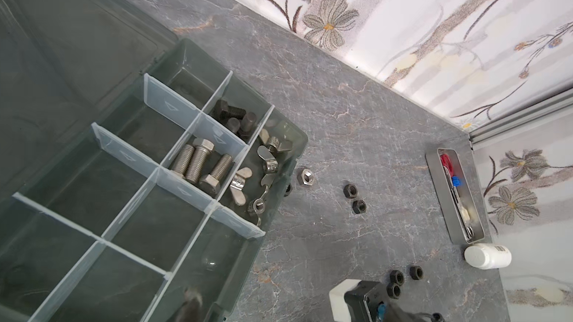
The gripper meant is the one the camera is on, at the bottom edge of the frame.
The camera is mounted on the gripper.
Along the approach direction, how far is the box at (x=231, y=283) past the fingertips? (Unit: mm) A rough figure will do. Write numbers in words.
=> One hundred thirty-three millimetres
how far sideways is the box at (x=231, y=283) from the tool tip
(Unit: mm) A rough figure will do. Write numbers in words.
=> Left: sixty-three millimetres
